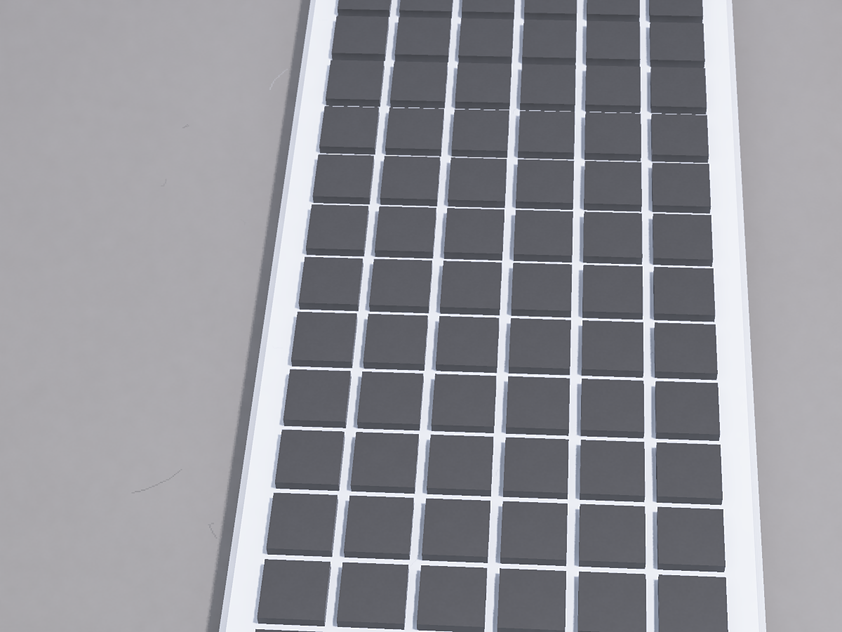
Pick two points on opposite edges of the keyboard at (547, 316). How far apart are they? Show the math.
Physical span ≈ 12.9 cm
Opposite edges: (264, 316), (748, 316)
Span in pixels = 748 − 264 = 484 px
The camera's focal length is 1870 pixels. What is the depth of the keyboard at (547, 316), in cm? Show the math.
Depth = focal length × physical span / span in pixels = 1870 × 12.9 / 484 = 49.8 cm
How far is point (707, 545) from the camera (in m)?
0.451
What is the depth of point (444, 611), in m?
0.442
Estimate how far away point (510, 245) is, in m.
0.515
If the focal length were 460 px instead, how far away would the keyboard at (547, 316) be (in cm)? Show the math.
Depth = focal length × physical span / span in pixels = 460 × 12.9 / 484 = 12.3 cm
